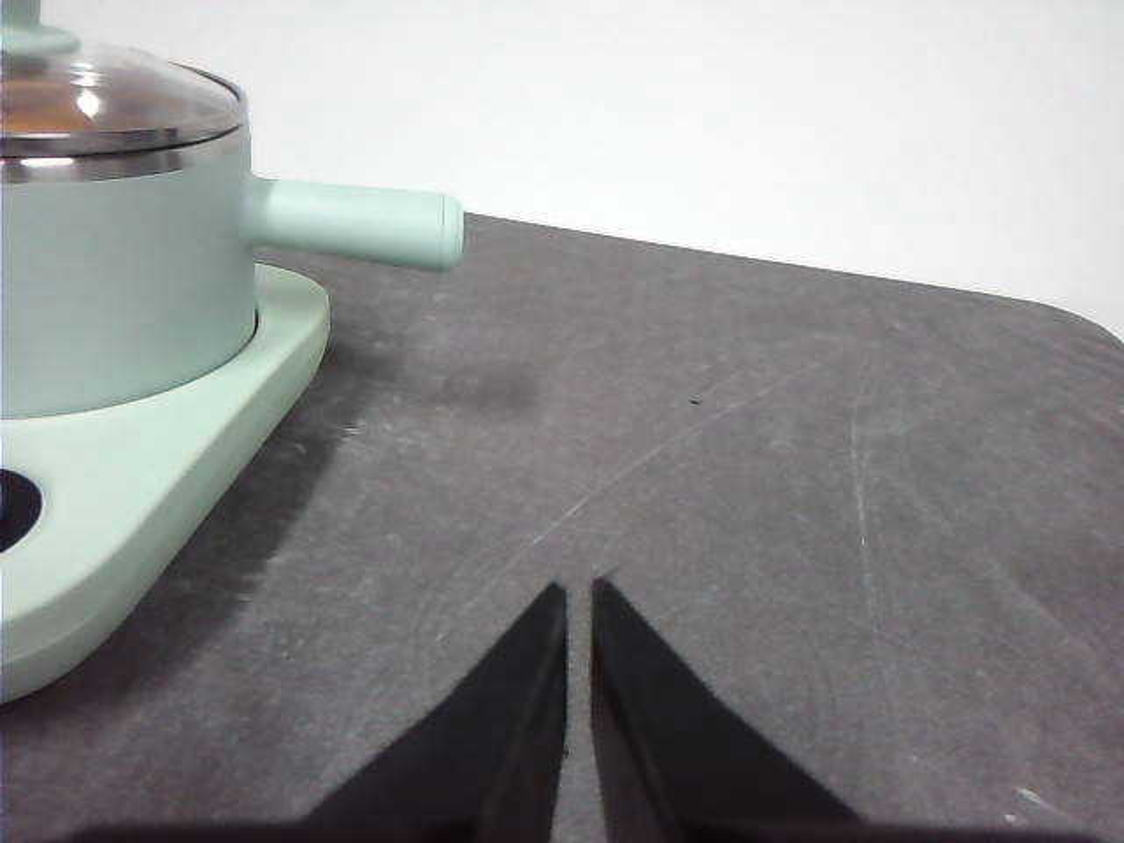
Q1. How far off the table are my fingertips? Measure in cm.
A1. 12.9

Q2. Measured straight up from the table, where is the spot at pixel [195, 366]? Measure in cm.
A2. 6.1

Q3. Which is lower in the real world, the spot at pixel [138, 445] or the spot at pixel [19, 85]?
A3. spot at pixel [138, 445]

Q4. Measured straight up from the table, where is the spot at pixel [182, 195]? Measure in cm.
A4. 12.5

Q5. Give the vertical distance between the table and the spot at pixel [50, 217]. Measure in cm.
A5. 12.3

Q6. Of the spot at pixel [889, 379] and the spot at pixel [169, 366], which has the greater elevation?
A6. spot at pixel [169, 366]

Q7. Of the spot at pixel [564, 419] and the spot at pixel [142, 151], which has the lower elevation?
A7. spot at pixel [564, 419]

